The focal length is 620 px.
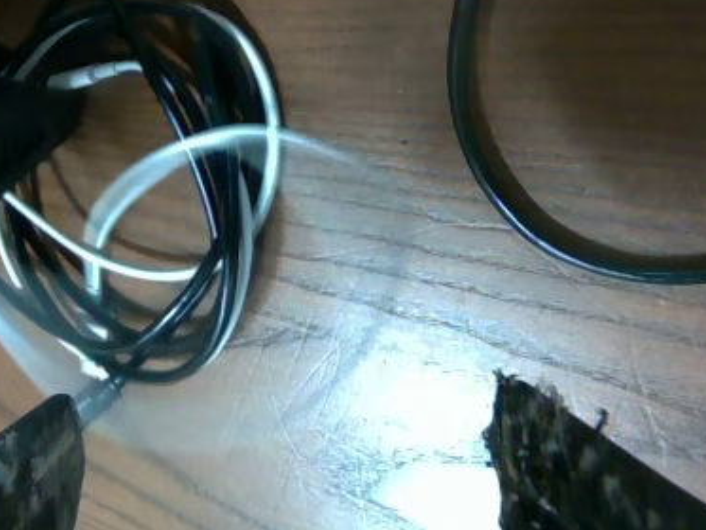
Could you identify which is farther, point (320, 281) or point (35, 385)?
point (35, 385)

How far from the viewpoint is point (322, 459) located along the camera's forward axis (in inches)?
7.45

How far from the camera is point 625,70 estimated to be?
5.59 inches

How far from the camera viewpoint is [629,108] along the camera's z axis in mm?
143

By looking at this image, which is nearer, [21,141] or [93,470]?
[21,141]

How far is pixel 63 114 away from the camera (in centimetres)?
18.3

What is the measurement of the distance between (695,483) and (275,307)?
0.369 feet

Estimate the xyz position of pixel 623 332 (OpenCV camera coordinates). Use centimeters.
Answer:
(6.3, 1.6, 15.5)

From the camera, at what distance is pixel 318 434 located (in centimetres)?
18.8

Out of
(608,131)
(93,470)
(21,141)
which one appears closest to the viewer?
(608,131)

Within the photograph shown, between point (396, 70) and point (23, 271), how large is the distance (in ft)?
0.496

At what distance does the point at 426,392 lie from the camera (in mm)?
174

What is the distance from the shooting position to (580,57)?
0.144 meters

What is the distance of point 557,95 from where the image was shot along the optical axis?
14.7cm

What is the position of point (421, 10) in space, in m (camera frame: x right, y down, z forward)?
(0.016, -0.063, 0.152)

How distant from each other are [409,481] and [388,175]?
8.7 cm

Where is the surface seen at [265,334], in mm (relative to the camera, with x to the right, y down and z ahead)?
(-27, 21, 187)

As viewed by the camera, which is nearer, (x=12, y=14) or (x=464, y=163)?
(x=464, y=163)

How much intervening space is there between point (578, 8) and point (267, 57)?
78 millimetres

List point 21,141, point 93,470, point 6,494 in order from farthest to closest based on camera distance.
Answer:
point 93,470 > point 21,141 > point 6,494

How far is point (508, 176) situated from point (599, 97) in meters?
0.026

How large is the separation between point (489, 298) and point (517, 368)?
19 millimetres

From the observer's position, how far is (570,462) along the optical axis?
78mm
